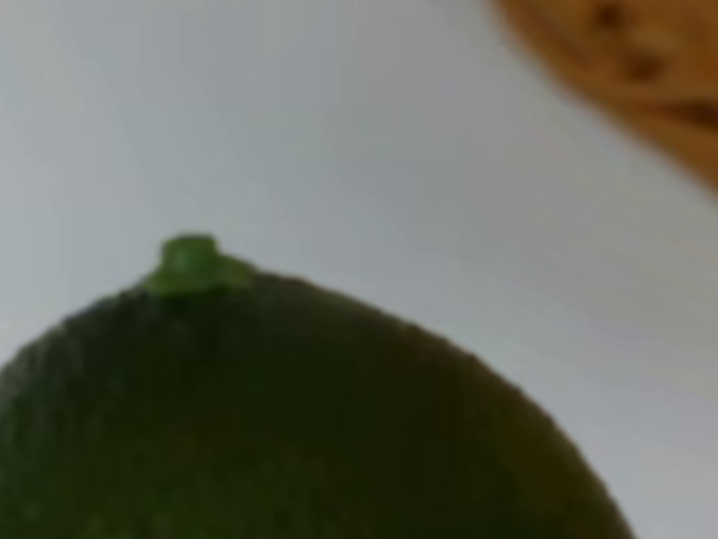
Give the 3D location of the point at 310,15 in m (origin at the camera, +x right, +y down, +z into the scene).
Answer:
(-0.008, -0.040, 0.196)

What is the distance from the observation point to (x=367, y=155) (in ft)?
0.67

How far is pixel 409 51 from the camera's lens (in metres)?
0.20

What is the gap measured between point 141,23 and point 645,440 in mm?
113

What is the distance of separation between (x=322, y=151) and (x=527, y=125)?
3.4 cm

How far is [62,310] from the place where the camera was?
20.0cm

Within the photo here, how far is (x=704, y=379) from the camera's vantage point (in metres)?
0.22

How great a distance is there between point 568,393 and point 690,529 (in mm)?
36

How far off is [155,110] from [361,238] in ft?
0.13

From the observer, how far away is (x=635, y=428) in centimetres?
22.0

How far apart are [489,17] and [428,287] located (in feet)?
0.15

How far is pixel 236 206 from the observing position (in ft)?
0.66

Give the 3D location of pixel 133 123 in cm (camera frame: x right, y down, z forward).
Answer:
(-3.6, -2.4, 19.7)

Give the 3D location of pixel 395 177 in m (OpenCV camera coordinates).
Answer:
(0.006, -0.015, 0.205)

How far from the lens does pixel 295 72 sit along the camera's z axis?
0.20 m

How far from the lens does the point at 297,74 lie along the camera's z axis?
198mm

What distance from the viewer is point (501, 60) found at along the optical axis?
202mm
